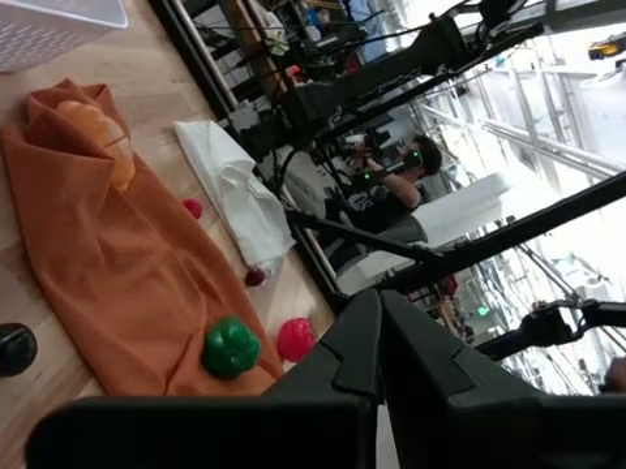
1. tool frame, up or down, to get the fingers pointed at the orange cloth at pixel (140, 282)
down
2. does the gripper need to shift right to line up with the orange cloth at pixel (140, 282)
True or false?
false
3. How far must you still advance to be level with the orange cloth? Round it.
about 8 inches
